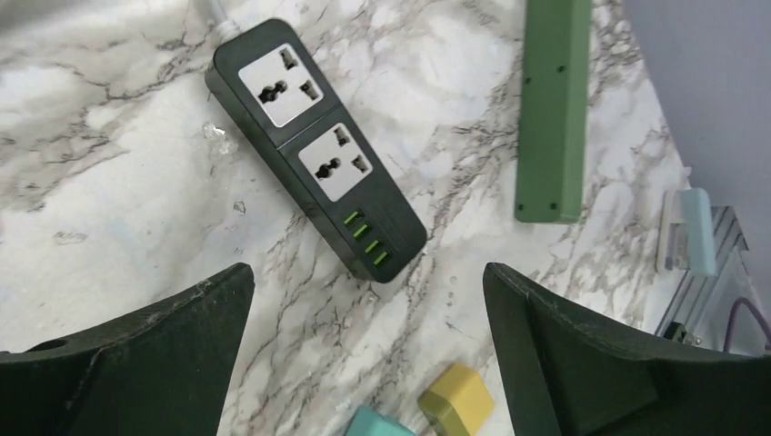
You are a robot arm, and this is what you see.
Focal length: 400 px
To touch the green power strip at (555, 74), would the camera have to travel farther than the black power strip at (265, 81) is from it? yes
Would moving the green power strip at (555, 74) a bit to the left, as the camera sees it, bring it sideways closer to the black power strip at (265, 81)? yes
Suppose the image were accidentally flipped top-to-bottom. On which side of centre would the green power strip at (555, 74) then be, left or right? right
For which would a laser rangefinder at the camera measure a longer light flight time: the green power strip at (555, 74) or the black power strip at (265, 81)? the green power strip
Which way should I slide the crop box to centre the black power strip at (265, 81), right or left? left
